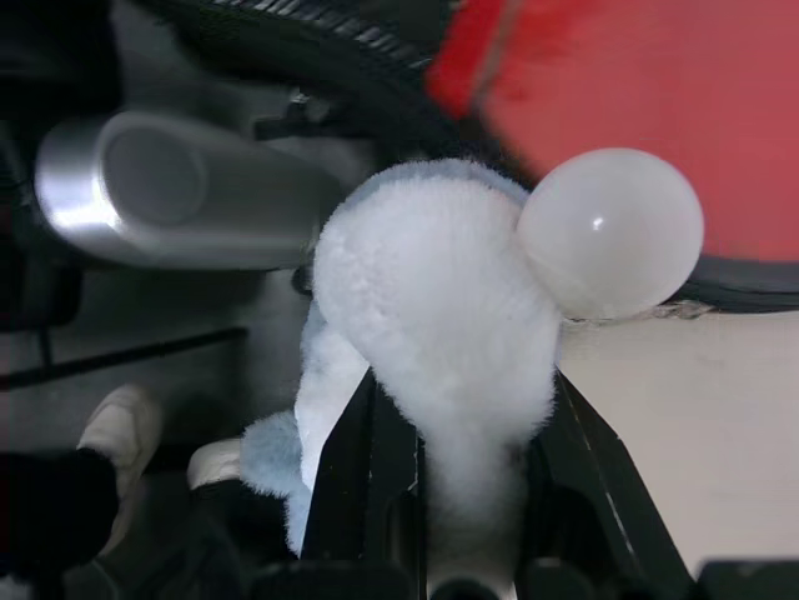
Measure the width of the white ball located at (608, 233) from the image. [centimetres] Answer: 2.3 centimetres
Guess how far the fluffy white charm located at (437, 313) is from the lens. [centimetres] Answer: 6.5 centimetres
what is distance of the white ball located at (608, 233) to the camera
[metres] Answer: 0.063 metres
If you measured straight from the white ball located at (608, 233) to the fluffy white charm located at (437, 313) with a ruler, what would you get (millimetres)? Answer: 24 millimetres
